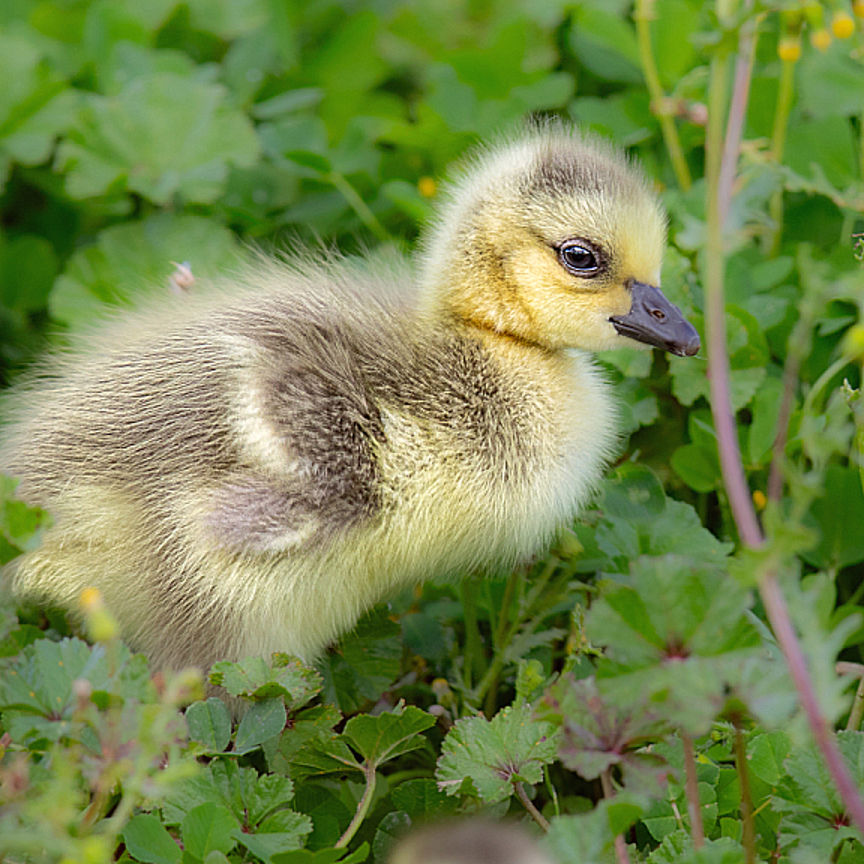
quick q: the green leaf @ (156, 141) farther from cam than pixel (483, 431)?
A) No B) Yes
Answer:
B
What depth does the camera see pixel (546, 498) at?
A) 621 mm B) 1007 mm C) 236 mm D) 383 mm
Answer:
D
Depth difference? pixel (324, 23) vs. pixel (108, 435).
A) 956 mm B) 200 mm C) 437 mm
Answer:
B
Q: distance between pixel (483, 431) and the green leaf @ (156, 141)?
A) 99 mm B) 140 mm
Answer:
B
